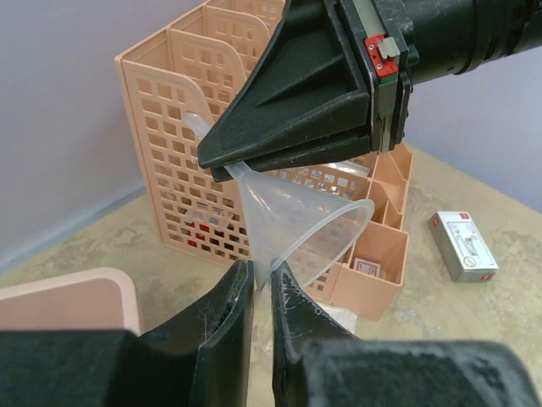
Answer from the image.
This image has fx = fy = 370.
I want to know how far the funnel at column 302, row 222 is from the camera. In centimetres, please. -> 14.1 centimeters
Could you estimate how far point column 506, row 262 is from the camera (centimetres)? -> 54.5 centimeters
Who is nearer to the camera, point column 81, row 303 or point column 410, row 220? -> Point column 81, row 303
Does point column 411, row 36 lie farther from the camera than point column 14, row 298? -> No
Quick check: how far is the funnel at column 302, row 222 from point column 14, row 298 (centimetres)? -> 28.6 centimeters
Which is the far one, point column 4, row 242 or point column 329, row 236? -> Point column 4, row 242
